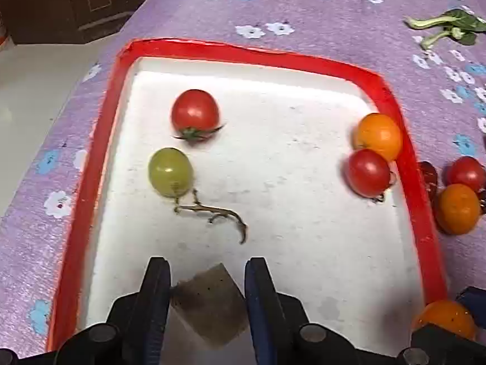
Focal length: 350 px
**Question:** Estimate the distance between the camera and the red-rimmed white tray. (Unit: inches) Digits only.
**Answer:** 8.5

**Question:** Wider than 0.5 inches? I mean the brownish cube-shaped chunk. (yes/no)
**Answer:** yes

